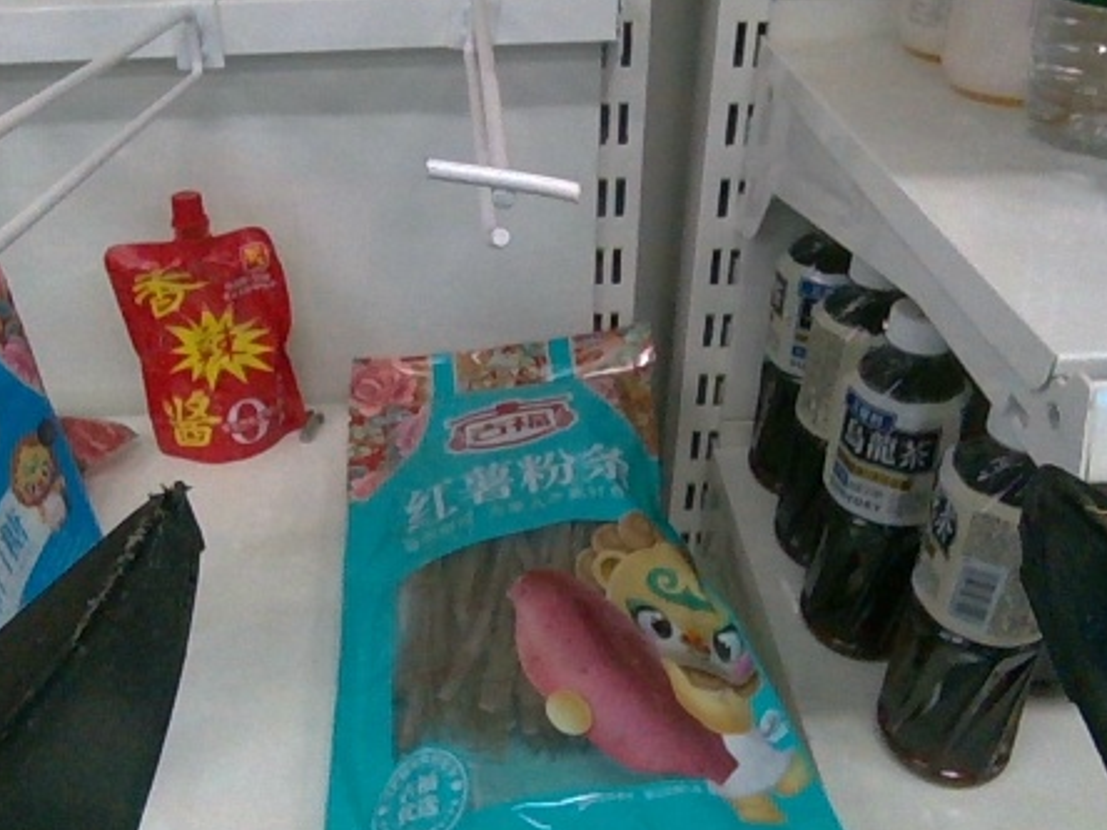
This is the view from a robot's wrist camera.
Operator: Check this for me: is the red spouted pouch at pixel <205, 302> narrower than 5 centimeters? Write 1 for yes and 0 for no.
Robot: 0
Operator: The red spouted pouch at pixel <205, 302> is the destination. Which way should the snack bag at pixel <554, 701> be pushed: left or right?
Robot: Left
Operator: Vertically in the frame, which direction is the snack bag at pixel <554, 701> from the red spouted pouch at pixel <205, 302>: down or up?
Robot: Down
